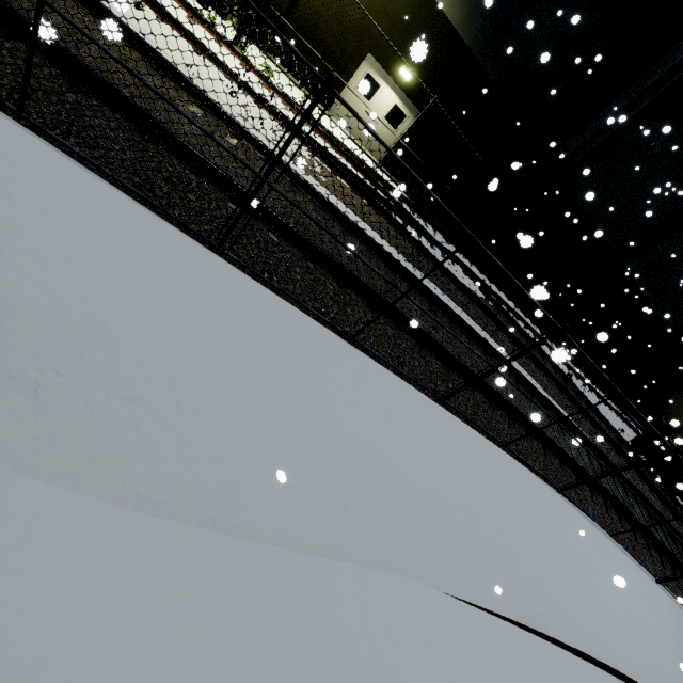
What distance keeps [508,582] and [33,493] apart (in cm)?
512

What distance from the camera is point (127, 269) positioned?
10.0 feet

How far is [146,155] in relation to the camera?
4.00 meters

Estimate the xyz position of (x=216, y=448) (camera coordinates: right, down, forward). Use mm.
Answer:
(-999, 854, 2721)

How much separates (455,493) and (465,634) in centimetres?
159

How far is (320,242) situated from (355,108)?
11565 millimetres

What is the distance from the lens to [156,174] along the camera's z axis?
3.97 m

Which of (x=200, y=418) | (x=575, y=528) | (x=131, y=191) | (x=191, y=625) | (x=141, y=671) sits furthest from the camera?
(x=575, y=528)

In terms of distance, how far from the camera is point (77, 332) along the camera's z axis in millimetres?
2459

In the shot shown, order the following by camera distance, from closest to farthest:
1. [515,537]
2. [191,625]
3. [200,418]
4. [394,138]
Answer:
1. [191,625]
2. [200,418]
3. [515,537]
4. [394,138]

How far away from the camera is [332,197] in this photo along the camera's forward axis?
8.26 m

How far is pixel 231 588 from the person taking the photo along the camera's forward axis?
205 cm

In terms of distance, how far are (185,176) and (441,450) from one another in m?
4.98

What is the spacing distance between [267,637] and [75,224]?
11.4 feet

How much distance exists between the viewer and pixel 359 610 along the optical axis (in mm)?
2512

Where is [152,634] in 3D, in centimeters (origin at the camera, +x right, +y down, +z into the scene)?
(-95, 147, 171)

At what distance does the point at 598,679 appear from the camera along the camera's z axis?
3.97 meters

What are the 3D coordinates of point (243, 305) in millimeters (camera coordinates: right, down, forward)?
(-1100, -403, 3846)

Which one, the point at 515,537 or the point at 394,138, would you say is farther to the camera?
the point at 394,138

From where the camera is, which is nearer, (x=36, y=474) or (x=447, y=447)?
(x=36, y=474)

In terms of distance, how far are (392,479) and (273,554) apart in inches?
70.7

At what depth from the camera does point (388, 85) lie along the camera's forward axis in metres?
13.7
